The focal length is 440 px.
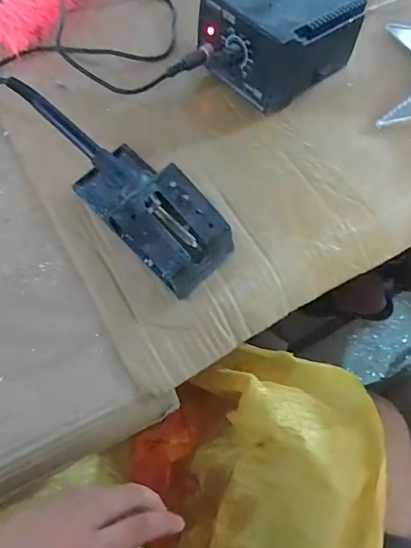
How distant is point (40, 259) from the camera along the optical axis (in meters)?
0.43

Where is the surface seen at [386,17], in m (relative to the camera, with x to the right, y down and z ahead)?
(0.231, -0.328, 0.559)

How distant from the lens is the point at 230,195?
43.6 centimetres

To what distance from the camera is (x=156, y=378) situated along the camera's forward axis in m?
0.38

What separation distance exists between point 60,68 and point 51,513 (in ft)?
1.50

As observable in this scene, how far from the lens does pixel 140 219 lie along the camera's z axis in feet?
1.14

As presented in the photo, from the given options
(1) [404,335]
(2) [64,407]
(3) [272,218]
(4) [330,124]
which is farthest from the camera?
(1) [404,335]

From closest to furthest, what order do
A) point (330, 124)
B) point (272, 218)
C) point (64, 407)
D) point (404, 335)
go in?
point (64, 407) < point (272, 218) < point (330, 124) < point (404, 335)

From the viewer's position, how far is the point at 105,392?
0.38m

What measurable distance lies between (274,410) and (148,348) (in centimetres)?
13.5

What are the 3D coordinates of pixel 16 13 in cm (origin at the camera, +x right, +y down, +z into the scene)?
(-21.4, -29.5, 49.6)

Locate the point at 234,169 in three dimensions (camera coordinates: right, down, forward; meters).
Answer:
(0.030, -0.107, 0.450)

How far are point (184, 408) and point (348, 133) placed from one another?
590 millimetres

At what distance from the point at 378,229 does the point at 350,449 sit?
0.714 ft

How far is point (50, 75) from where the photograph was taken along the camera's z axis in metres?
0.50

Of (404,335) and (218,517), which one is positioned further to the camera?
(404,335)

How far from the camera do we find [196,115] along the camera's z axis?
0.48 m

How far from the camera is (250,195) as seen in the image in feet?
1.44

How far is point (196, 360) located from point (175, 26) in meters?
0.41

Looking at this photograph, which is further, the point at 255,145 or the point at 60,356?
the point at 255,145

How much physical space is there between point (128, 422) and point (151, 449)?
1.588 ft

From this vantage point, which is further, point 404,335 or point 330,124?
point 404,335

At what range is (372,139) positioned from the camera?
0.47 meters
